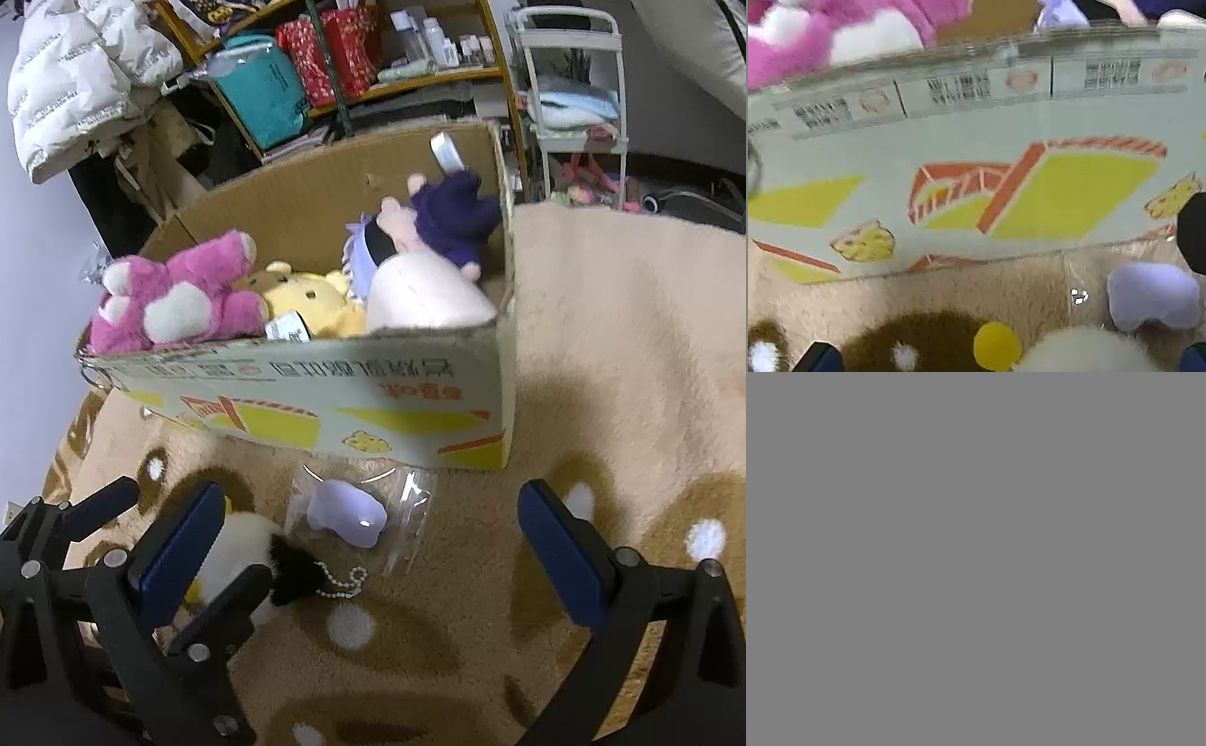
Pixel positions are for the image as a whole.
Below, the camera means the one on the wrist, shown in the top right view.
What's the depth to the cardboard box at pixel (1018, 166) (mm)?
133 millimeters
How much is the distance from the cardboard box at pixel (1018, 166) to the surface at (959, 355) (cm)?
8.2 centimeters
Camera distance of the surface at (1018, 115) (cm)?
11.6 centimeters
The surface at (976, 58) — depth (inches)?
3.9 inches
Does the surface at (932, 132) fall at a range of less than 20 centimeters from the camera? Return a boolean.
true
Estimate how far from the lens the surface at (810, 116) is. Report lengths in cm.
10.8 centimeters
